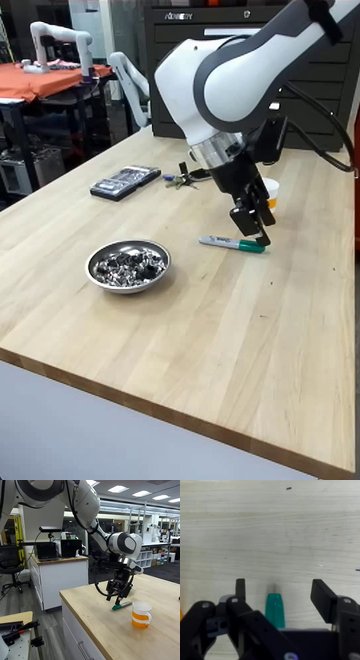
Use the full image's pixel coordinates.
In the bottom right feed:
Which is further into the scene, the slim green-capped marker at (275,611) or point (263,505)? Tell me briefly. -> Point (263,505) is deeper.
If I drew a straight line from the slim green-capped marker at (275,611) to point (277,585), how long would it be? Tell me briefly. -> They're about 3.2 cm apart.
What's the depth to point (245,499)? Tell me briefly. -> Roughly 23.2 cm from the viewpoint.
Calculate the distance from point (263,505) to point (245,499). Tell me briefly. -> My estimate is 2.5 cm.
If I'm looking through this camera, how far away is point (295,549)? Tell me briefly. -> Depth: 22.3 cm.
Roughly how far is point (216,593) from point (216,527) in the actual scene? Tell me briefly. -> The distance is about 8.3 cm.
